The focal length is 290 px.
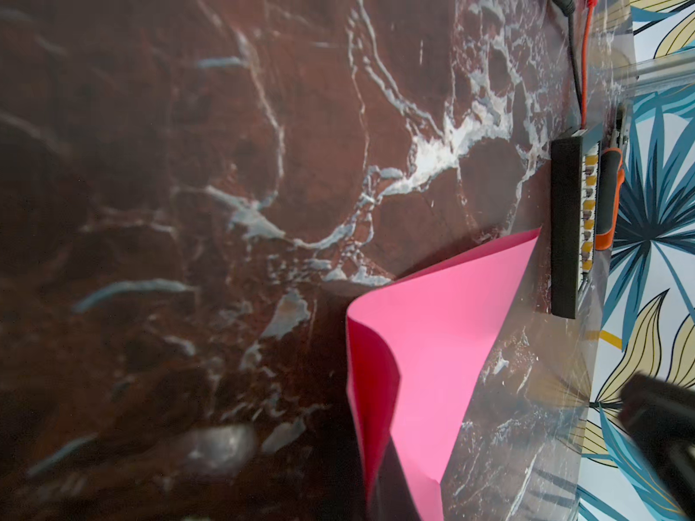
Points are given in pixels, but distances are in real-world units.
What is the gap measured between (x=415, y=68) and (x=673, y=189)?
650mm

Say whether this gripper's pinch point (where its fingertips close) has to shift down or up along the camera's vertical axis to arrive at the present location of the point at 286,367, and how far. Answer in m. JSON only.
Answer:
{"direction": "up", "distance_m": 0.023}

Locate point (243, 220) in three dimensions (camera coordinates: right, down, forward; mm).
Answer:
(-24, -9, 68)

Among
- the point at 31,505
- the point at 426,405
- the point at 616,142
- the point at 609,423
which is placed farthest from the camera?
the point at 609,423

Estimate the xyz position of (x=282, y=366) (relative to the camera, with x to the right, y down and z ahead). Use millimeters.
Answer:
(-17, 27, 79)

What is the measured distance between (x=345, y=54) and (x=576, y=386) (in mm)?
488

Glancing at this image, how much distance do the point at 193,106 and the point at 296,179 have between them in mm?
26

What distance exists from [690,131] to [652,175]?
78mm

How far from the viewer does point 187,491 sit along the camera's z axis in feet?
0.220

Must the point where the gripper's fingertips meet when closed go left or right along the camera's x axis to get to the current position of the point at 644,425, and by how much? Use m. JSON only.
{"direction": "right", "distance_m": 0.105}

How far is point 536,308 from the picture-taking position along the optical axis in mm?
223

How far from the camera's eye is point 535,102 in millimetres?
177

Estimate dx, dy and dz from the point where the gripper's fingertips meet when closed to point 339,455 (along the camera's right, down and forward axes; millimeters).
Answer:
(-8, 10, 2)

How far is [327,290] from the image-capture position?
0.086 metres

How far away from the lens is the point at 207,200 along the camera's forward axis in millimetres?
63

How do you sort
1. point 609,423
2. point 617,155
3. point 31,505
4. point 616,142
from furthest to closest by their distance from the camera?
1. point 609,423
2. point 616,142
3. point 617,155
4. point 31,505

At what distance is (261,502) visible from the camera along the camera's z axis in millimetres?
80

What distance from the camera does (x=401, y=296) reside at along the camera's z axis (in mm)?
105

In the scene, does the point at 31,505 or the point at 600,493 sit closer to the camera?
the point at 31,505

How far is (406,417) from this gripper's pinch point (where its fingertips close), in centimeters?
3.1

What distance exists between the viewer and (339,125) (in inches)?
3.25

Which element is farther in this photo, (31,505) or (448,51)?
(448,51)

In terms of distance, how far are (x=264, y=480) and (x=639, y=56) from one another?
0.753 meters

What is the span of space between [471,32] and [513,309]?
0.152 m

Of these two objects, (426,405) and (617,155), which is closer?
(426,405)

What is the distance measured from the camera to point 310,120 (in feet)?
0.251

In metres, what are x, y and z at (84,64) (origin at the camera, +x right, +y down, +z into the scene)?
(-0.042, -0.029, 0.049)
